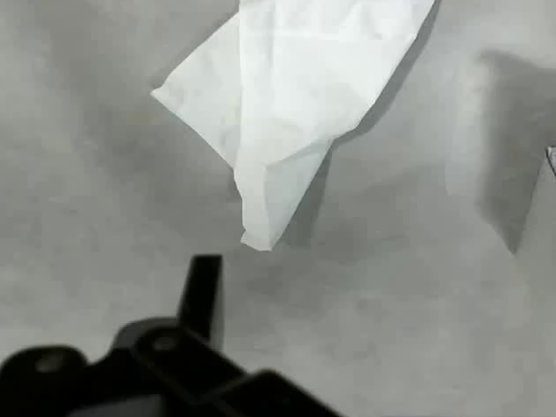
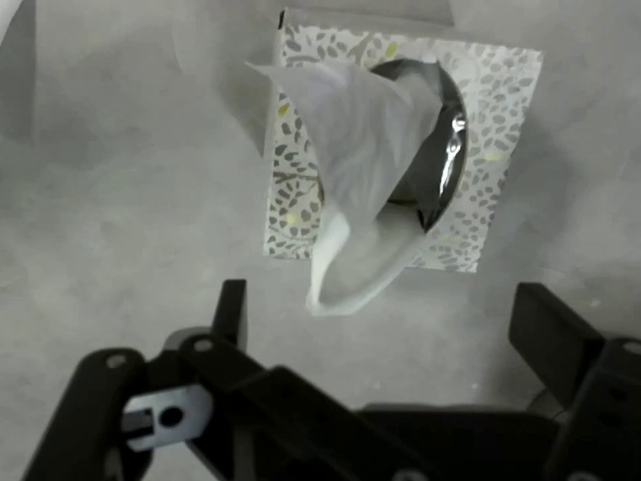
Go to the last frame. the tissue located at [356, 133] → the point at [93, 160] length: 271 mm.
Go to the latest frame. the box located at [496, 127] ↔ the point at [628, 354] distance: 136 mm.
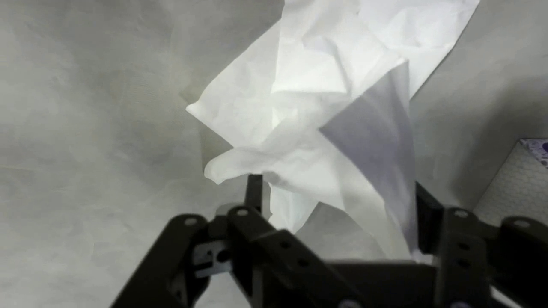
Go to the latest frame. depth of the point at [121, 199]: 296 mm.
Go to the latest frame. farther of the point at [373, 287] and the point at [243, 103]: The point at [243, 103].
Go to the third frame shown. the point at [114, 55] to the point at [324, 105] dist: 151 mm.
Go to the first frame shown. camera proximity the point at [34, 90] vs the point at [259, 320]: The point at [34, 90].
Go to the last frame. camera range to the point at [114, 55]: 218 mm.
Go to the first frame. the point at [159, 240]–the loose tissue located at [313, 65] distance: 223 mm.
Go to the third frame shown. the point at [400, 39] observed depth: 219 mm.
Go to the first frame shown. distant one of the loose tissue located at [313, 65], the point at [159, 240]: The point at [159, 240].
